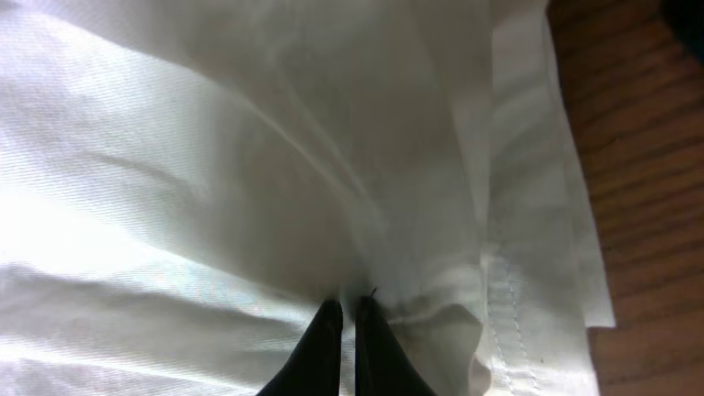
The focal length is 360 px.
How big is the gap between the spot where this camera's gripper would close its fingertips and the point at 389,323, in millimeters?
11

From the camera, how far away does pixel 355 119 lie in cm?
7.9

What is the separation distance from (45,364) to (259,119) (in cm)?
11.8

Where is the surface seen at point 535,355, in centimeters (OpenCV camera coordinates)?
(4.9, 4.2, 9.4)

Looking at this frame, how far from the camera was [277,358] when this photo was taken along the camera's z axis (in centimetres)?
10.7

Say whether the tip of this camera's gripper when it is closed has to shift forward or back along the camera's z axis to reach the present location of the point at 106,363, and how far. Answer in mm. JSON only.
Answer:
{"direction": "forward", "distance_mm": 21}

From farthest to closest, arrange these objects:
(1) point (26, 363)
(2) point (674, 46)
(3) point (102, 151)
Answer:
(1) point (26, 363)
(3) point (102, 151)
(2) point (674, 46)

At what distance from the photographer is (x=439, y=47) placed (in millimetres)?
71

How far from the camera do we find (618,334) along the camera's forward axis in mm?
90

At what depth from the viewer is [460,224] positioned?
3.32 inches

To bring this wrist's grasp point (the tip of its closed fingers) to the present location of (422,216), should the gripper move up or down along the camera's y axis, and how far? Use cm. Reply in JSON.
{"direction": "up", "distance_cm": 3.0}

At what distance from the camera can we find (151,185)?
3.57 inches

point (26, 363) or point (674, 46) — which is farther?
point (26, 363)

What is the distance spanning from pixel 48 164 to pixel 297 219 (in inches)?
2.62

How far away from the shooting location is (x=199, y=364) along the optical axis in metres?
0.11

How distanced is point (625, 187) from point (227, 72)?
0.298ft

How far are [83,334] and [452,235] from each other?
0.386ft

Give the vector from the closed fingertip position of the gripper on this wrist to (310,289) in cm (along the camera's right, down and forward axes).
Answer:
(-1.0, -1.0, 0.1)

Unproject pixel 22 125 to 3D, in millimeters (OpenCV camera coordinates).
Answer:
(-82, -18, 89)

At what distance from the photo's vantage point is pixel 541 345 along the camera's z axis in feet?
0.30

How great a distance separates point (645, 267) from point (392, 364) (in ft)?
0.22

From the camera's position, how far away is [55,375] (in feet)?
0.40

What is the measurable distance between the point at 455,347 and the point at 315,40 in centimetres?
8.4

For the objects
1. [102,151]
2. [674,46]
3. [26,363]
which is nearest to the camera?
[674,46]

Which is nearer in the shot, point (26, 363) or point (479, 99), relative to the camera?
point (479, 99)

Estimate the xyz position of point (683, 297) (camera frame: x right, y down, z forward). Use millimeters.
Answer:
(80, 24, 84)

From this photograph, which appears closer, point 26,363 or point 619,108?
point 619,108
